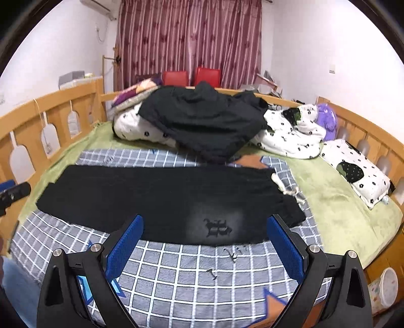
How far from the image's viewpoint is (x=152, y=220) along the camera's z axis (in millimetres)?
375

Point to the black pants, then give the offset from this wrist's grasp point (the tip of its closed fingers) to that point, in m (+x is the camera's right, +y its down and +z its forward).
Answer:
[164,199], offset (-0.118, 0.044, 0.312)

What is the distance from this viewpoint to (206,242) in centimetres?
34.2

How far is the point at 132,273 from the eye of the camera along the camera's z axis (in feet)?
0.86

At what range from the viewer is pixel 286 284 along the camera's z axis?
0.25 metres

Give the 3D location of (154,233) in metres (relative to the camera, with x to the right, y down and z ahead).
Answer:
(-0.125, 0.152, 0.351)

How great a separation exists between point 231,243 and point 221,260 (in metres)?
0.05

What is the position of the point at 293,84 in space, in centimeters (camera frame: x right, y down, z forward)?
(116.2, -115.9, 156.2)

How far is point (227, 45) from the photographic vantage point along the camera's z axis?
70.77 inches

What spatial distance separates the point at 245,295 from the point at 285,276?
0.11m

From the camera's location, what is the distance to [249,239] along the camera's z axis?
13.76 inches

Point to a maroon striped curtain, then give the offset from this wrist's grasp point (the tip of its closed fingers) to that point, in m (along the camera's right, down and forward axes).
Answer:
(189,38), offset (-0.223, -2.025, 1.539)

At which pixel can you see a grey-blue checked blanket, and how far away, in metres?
(176, 272), 0.282 metres

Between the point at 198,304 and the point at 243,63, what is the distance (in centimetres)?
275.0

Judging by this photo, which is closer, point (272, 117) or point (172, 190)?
point (172, 190)

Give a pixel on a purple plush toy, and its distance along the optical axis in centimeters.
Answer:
(327, 121), 95.8 centimeters

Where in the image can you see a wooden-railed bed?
(30, 111)

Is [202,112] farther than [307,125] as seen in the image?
No

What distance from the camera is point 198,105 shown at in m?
0.64

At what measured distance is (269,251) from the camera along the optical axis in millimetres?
333

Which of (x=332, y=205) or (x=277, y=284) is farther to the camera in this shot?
(x=332, y=205)

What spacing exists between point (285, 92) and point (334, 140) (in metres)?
1.26

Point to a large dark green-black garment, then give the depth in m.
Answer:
(202,121), 0.617 m
